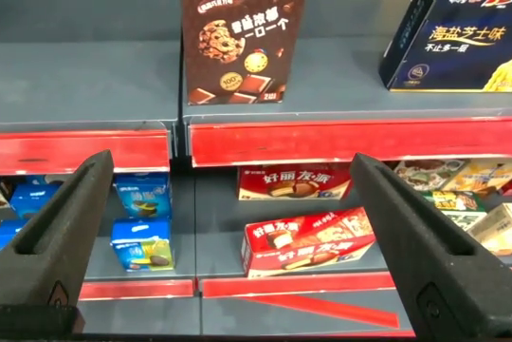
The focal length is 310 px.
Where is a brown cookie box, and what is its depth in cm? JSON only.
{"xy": [236, 47], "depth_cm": 25.2}
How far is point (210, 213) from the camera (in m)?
0.69
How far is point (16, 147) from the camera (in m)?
0.29
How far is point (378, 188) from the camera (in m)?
0.10
